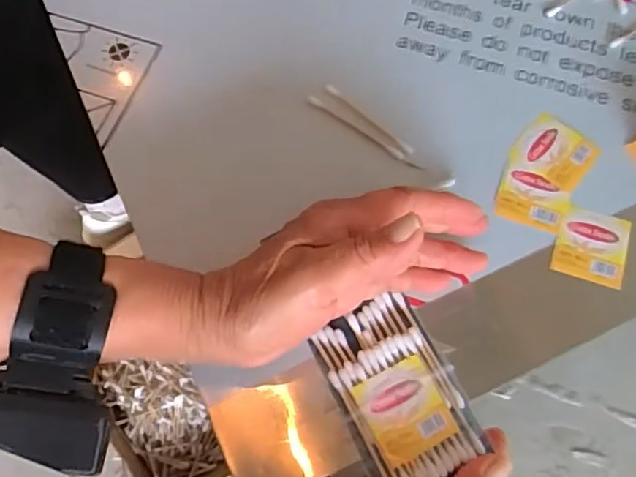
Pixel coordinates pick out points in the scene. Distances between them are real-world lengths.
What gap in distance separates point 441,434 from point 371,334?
0.202 feet

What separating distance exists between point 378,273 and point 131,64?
23.6cm

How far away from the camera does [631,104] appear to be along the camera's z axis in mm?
370

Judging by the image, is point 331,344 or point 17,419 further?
point 331,344

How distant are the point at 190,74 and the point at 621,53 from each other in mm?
283

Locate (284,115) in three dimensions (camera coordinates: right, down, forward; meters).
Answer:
(-0.022, -0.079, 0.376)

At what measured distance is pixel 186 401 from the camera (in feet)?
2.274

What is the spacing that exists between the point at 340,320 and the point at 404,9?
0.219 m

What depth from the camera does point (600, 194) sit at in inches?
13.66

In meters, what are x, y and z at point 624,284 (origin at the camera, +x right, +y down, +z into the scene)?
(0.173, 0.026, 0.329)

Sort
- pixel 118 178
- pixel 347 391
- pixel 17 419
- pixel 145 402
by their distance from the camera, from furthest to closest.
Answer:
1. pixel 145 402
2. pixel 118 178
3. pixel 347 391
4. pixel 17 419

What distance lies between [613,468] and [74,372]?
2.299ft

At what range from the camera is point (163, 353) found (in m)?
0.262

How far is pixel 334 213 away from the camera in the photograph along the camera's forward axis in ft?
0.874

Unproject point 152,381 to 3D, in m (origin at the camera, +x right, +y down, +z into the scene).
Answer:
(-0.200, 0.172, 0.703)

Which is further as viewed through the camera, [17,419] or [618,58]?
[618,58]

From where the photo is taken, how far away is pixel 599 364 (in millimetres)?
759

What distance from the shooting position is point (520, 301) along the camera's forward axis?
0.330 meters

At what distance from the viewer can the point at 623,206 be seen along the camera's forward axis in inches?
13.60

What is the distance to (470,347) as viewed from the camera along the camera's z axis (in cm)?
32.0

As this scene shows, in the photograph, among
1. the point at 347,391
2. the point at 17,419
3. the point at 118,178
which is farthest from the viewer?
the point at 118,178

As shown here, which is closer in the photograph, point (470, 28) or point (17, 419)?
point (17, 419)

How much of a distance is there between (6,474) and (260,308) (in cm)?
63.8
